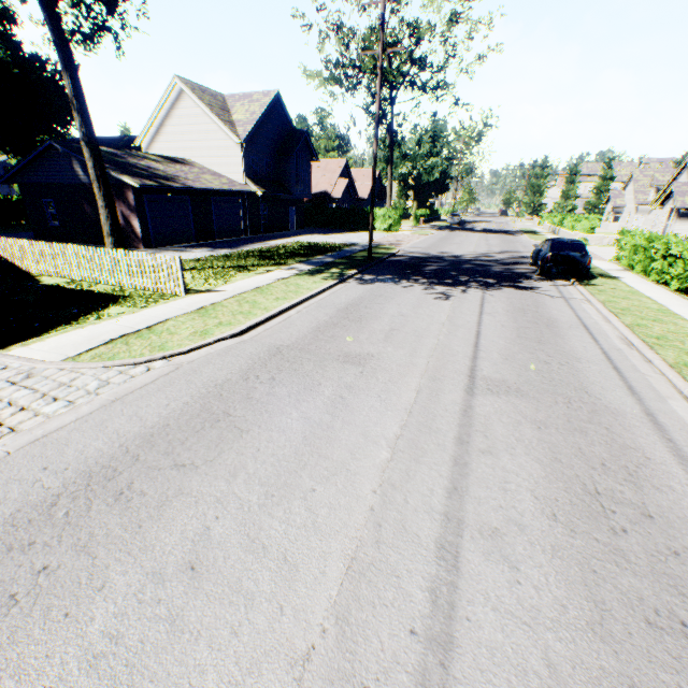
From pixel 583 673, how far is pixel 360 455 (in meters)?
2.63

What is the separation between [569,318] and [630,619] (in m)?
9.05

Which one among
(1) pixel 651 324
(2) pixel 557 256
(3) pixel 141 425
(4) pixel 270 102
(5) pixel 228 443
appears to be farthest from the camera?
(4) pixel 270 102

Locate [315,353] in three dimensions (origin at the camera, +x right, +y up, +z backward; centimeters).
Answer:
(-61, -19, -733)

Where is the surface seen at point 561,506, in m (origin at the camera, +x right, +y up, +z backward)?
(2.36, -1.77, -3.73)

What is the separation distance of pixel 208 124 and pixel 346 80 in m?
13.5

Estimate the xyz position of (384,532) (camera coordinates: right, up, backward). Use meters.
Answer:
(0.40, -1.86, -3.39)

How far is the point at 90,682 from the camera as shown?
2.29 m

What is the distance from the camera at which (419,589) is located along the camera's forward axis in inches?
114

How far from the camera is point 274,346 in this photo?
24.9ft

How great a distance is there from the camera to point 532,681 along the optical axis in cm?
236

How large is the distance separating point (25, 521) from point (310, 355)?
15.7 feet

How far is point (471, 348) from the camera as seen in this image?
25.5 ft

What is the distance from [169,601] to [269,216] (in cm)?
3206

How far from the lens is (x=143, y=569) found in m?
2.99

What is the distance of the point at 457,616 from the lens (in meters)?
2.71

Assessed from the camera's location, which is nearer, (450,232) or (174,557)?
(174,557)

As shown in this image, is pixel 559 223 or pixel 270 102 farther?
pixel 559 223

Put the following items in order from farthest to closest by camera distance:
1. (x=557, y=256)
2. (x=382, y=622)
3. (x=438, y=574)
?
(x=557, y=256) → (x=438, y=574) → (x=382, y=622)

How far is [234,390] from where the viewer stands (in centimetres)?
579

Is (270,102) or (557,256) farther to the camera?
(270,102)

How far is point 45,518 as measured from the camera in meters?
3.42

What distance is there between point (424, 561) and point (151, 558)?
2457 millimetres
